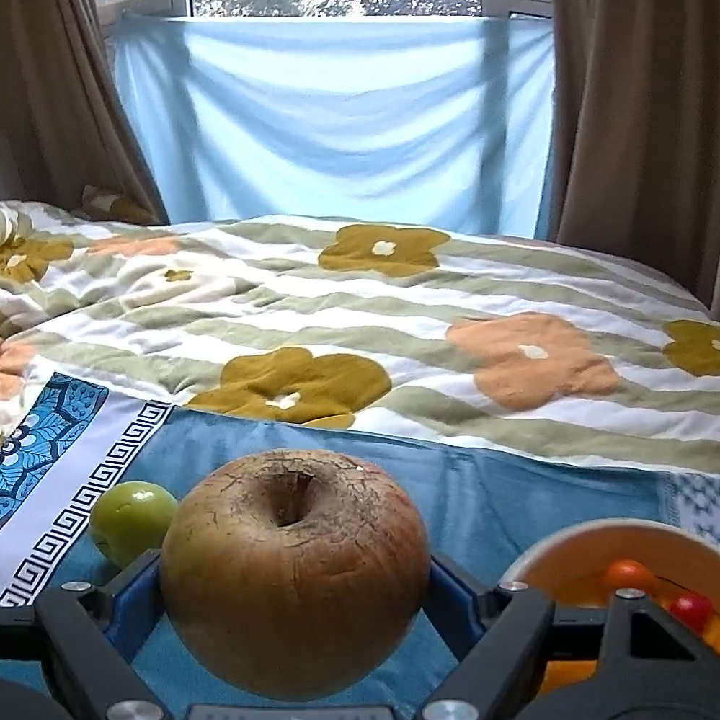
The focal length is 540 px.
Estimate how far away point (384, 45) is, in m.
1.201
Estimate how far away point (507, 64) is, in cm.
114.2
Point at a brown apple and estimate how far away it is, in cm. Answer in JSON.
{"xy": [295, 571], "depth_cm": 10.3}
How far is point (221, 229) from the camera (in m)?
1.287
